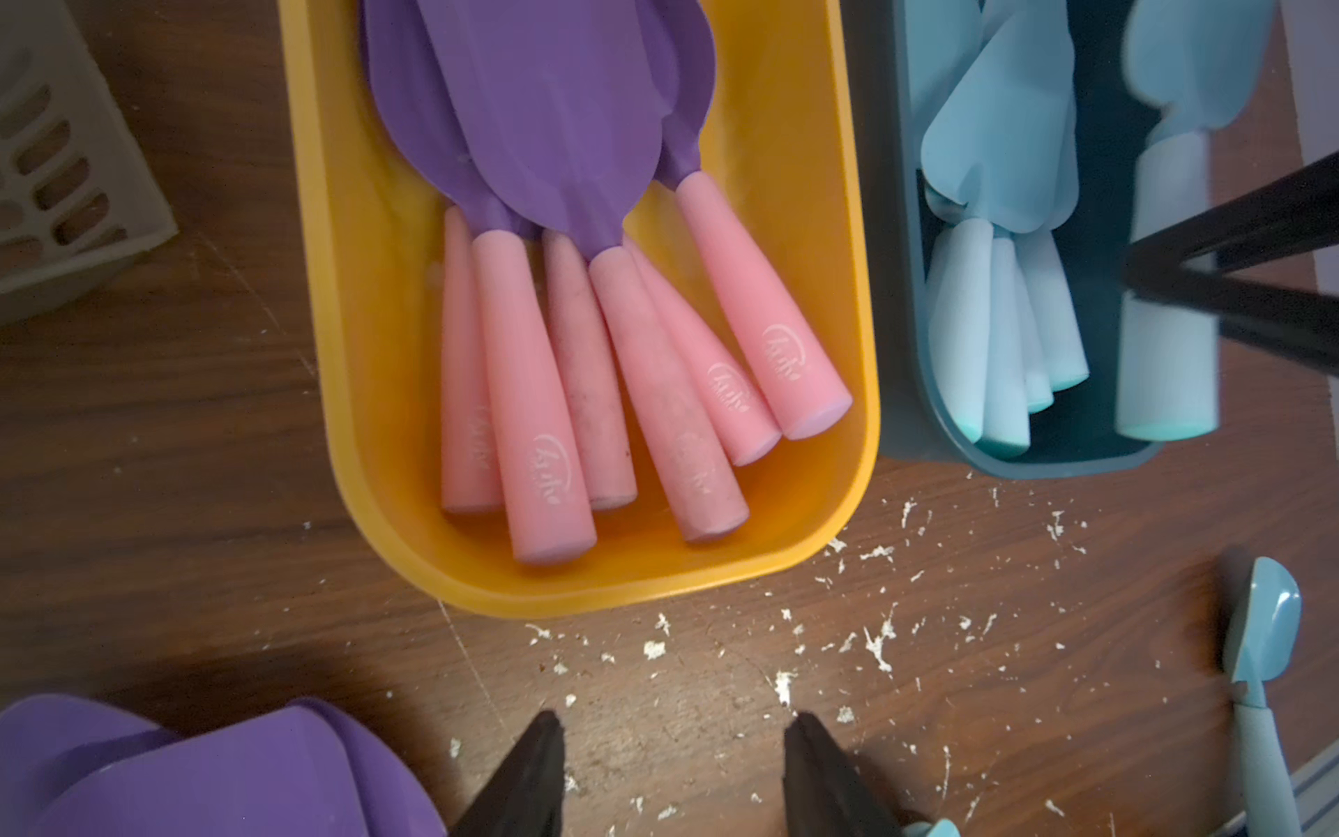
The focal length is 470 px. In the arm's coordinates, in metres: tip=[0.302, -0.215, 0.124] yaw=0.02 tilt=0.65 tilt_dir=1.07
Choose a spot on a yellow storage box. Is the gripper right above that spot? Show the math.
Yellow storage box: at (324, 303)
Going straight down, the gripper lands at: (577, 588)
Offset right in the picture ≈ -0.075 m
Offset up in the picture ≈ 0.084 m
Picture right, in the arm's axes = (cos(yaw), sin(yaw)) = (cos(0.02), sin(0.02)) = (1.000, 0.020)
Picture up, in the arm's axes = (-sin(yaw), cos(yaw)) = (-0.020, 1.000)
Move = offset right · picture right + offset up · picture up = -0.075 · (1.000, 0.020) + 0.084 · (-0.020, 1.000) = (-0.077, 0.083) m
Goal = tip + move = (0.302, -0.215) + (-0.077, 0.083) = (0.225, -0.132) m
Length of the move = √((-0.077)² + 0.083²) = 0.113 m
Lined up (within 0.02 m)? 0.113 ≥ 0.02, so no
